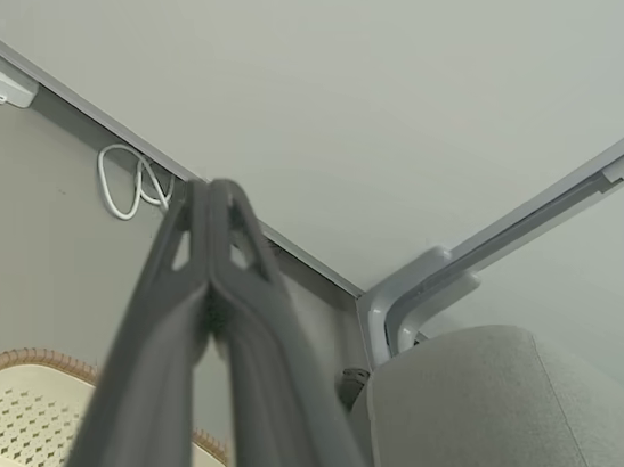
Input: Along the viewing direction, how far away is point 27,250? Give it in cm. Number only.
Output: 63.5
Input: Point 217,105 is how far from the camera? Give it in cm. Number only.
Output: 76.6
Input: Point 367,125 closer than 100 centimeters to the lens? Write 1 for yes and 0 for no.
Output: 1
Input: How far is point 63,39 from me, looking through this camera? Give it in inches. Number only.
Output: 26.9
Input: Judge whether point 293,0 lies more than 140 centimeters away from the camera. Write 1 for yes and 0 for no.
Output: 0
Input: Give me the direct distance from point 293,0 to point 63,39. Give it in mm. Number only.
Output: 314
